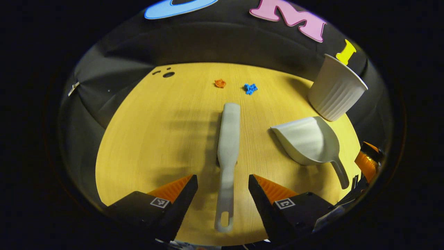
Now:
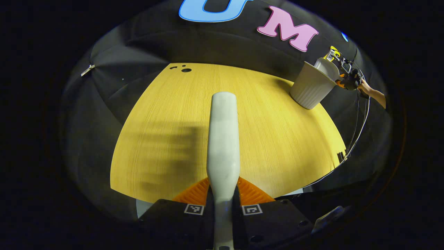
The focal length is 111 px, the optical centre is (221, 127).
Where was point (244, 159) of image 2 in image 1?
hidden
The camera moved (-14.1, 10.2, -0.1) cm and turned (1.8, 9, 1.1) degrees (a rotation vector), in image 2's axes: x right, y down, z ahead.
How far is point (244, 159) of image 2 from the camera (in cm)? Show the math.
Match in image 1: hidden, so can't triangulate
Estimated depth ≈ 26.5 cm
